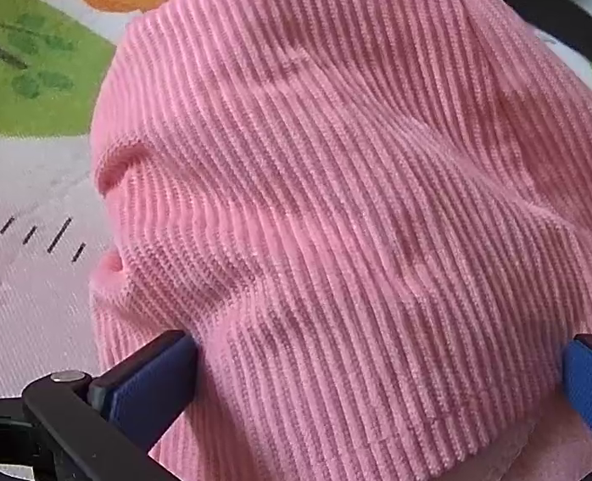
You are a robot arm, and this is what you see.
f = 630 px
Q: Report the point-to-point distance between the point at x=111, y=339 and the point at x=468, y=433. [inches] Round it.
A: 3 in.
Q: The point at x=527, y=107 is less than 3 in from camera, true? Return a boolean.
A: False
Q: Under 4 in from the camera, the point at x=81, y=304? Return a boolean.
A: False
Q: Which is at a greater distance from the camera, the point at x=66, y=41 or the point at x=468, y=433?
A: The point at x=66, y=41.
